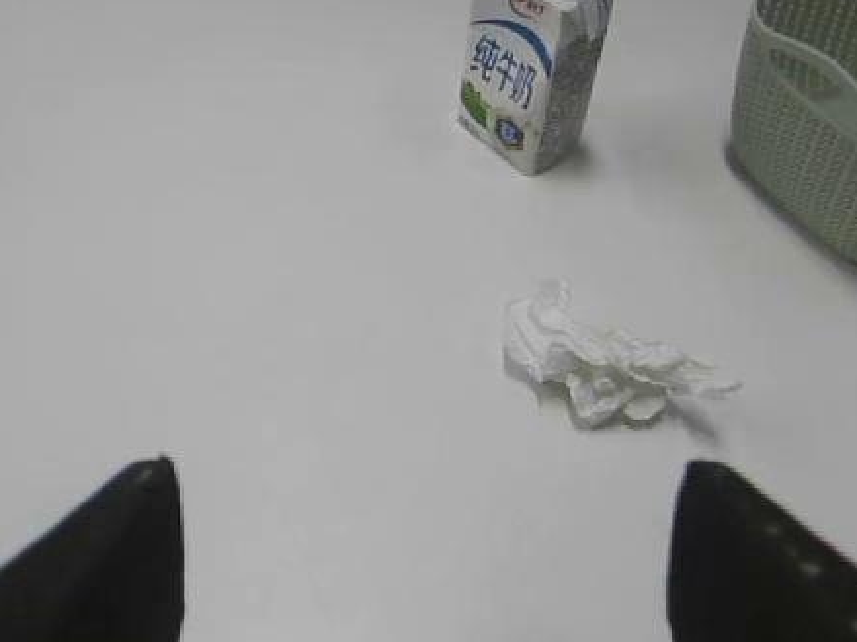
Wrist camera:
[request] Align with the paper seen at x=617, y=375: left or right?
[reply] right
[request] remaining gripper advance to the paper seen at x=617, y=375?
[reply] 250 millimeters
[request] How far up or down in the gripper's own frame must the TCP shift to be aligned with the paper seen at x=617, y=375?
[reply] 106 millimeters down
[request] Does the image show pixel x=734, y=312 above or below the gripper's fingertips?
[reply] above
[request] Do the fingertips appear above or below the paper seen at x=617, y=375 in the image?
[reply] below
